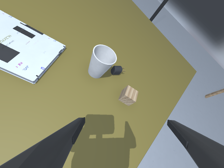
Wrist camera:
Input: distance from camera to the plug?
Output: approximately 369 millimetres
Input: How close are the fingertips to the block, distance-wise?
Output: approximately 220 millimetres
Input: left or right for the cup
Output: left
Input: If you want to line up with the book, is it a left or a right move?
Output: left
Input: Before approaching the plug, how far must I move horizontally and vertically to be lined up?
Output: 8 millimetres to the left / 28 millimetres up
